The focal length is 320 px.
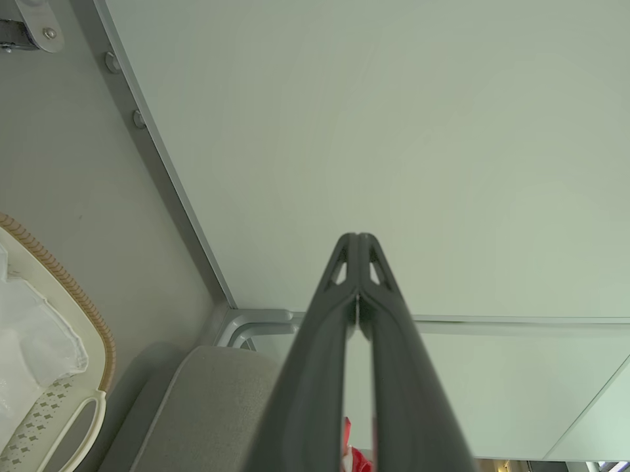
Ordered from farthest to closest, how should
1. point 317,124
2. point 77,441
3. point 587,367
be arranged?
point 587,367 → point 317,124 → point 77,441

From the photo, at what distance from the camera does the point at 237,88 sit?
1.763 ft

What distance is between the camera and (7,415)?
0.39 meters

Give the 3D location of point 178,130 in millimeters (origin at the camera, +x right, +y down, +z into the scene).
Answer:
(-246, -194, 605)

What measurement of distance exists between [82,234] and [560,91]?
0.79m

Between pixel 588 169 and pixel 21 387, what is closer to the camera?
pixel 21 387

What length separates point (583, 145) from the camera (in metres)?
0.48

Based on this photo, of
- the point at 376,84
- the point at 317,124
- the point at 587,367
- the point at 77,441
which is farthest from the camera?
the point at 587,367

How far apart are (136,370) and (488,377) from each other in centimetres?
92.4

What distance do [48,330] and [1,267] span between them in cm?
10.5

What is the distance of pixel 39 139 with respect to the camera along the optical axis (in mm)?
491

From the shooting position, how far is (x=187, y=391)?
2.038ft

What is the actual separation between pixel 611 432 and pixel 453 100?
52.36 inches

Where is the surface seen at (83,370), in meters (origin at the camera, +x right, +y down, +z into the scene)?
(-0.297, 0.173, 0.439)

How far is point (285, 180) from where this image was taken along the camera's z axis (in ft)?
2.08

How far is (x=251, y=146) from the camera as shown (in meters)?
0.60

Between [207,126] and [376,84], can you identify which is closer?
[376,84]

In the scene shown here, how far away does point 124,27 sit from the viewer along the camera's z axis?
51.0cm

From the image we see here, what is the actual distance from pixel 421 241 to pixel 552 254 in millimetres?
275

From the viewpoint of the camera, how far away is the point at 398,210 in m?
0.63

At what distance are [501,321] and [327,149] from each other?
0.62m

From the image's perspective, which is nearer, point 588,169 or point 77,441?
point 77,441

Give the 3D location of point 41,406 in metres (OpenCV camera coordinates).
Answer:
(-0.344, 0.214, 0.426)
